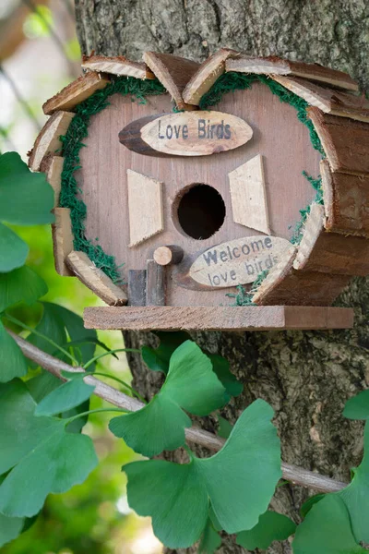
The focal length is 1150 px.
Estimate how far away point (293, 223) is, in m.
0.709
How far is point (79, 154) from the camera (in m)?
0.783
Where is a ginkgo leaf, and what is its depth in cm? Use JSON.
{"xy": [211, 483], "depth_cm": 66.5}
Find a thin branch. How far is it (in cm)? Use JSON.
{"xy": [190, 432], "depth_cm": 73.7}
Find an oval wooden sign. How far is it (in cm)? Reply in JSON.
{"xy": [186, 134], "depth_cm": 73.9}
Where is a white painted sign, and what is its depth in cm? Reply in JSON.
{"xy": [238, 260], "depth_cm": 72.5}
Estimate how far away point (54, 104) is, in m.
0.770
